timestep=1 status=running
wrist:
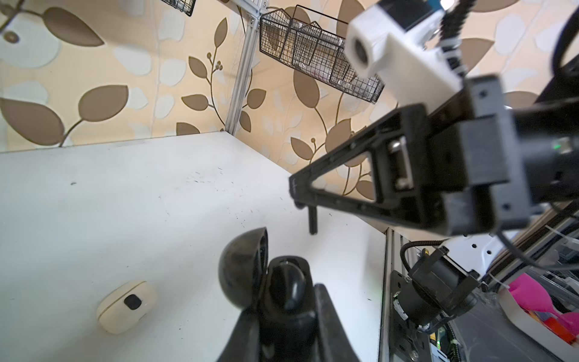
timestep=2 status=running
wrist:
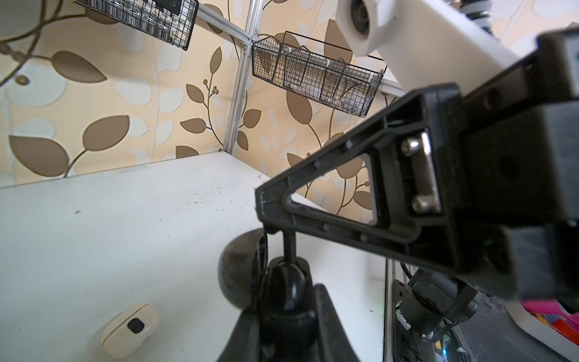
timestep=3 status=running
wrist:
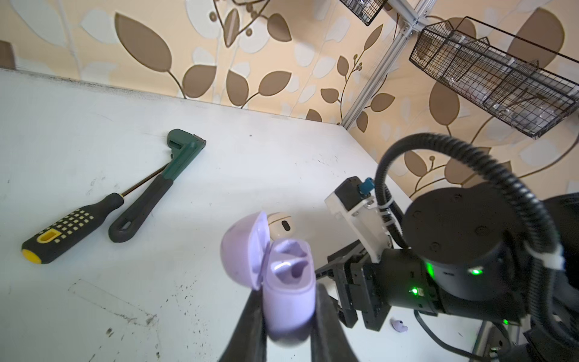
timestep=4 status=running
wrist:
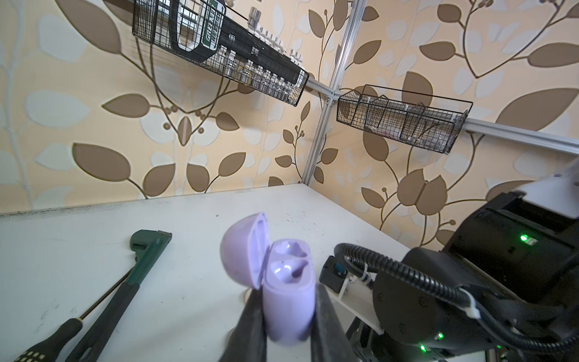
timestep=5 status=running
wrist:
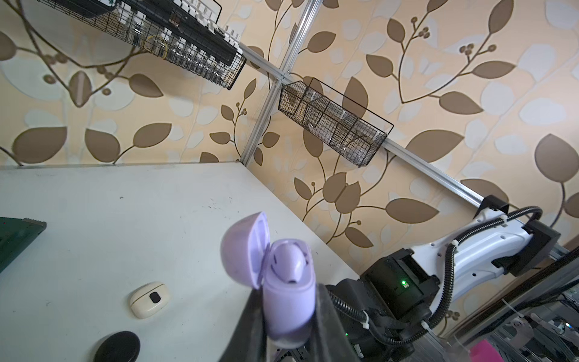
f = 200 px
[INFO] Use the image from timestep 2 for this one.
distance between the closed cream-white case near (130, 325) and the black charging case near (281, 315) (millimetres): 286
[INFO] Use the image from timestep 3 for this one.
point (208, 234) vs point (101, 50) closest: point (208, 234)
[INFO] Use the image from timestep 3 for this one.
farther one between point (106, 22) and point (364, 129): point (364, 129)
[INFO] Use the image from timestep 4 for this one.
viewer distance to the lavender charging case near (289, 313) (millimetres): 69
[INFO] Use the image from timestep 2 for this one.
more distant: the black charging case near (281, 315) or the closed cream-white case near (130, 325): closed cream-white case
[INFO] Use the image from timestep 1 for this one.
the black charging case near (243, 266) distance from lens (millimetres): 82
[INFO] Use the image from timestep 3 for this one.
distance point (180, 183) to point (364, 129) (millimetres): 795
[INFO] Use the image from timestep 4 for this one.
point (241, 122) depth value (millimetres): 667
